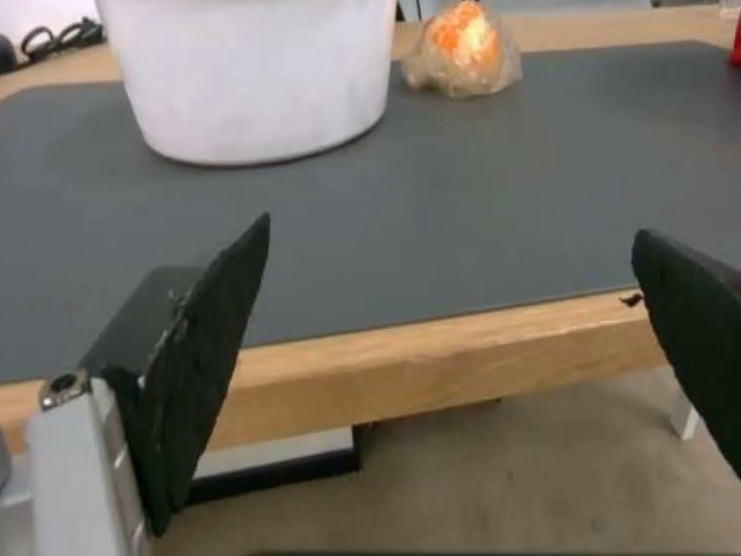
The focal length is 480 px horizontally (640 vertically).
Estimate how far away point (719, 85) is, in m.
0.46
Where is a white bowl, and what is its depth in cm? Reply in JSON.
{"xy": [253, 54], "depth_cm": 28.8}
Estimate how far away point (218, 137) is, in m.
0.31
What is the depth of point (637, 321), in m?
0.22
